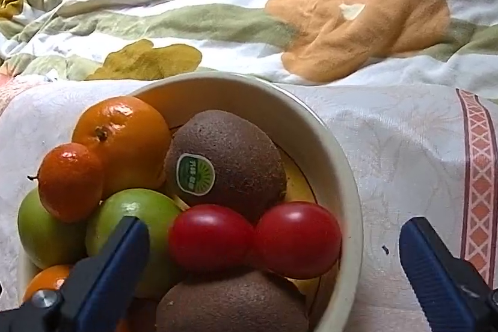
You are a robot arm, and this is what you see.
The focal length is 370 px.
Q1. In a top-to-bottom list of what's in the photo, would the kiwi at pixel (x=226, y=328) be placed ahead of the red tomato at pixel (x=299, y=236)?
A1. no

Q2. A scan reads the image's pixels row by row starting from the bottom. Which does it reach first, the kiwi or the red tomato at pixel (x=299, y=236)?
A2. the kiwi

